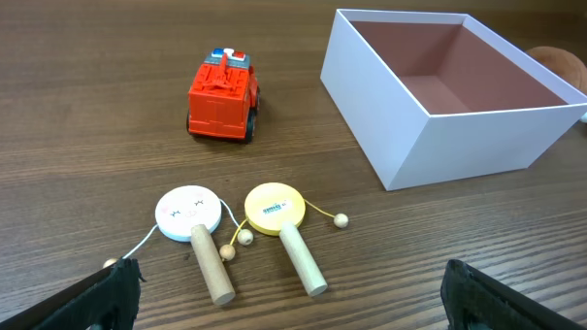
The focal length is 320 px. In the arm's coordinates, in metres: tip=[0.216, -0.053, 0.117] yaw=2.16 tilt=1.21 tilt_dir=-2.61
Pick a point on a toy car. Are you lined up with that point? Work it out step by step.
Toy car: pixel (224, 93)
Spot straight below the gripper: below the image
Offset right in the image ≈ -0.047 m
Offset up in the image ≈ 0.178 m
Image right, in the arm's axes = (cos(yaw), sin(yaw)) = (cos(2.16), sin(2.16)) = (-0.556, 0.831)
Image up, in the arm's axes = (-sin(yaw), cos(yaw)) = (-0.831, -0.556)
Move = offset right * image right + offset up * image up = -0.047 * (-0.556, 0.831) + 0.178 * (-0.831, -0.556) = (-0.122, -0.138) m
Goal = tip + move = (0.216, -0.053) + (-0.122, -0.138) = (0.094, -0.191) m
Distance to move = sqrt((-0.122)^2 + (-0.138)^2) = 0.184 m
Lined up (within 0.02 m)? 0.184 >= 0.02, so no
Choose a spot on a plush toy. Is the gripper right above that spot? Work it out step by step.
Plush toy: pixel (558, 60)
Spot straight below the gripper: below the image
Offset right in the image ≈ 0.326 m
Offset up in the image ≈ 0.302 m
Image right, in the arm's axes = (cos(yaw), sin(yaw)) = (cos(2.16), sin(2.16)) = (-0.556, 0.831)
Image up, in the arm's axes = (-sin(yaw), cos(yaw)) = (-0.831, -0.556)
Move = offset right * image right + offset up * image up = 0.326 * (-0.556, 0.831) + 0.302 * (-0.831, -0.556) = (-0.432, 0.103) m
Goal = tip + move = (0.216, -0.053) + (-0.432, 0.103) = (-0.216, 0.050) m
Distance to move = sqrt((-0.432)^2 + 0.103^2) = 0.444 m
Lined up (within 0.02 m)? 0.444 >= 0.02, so no
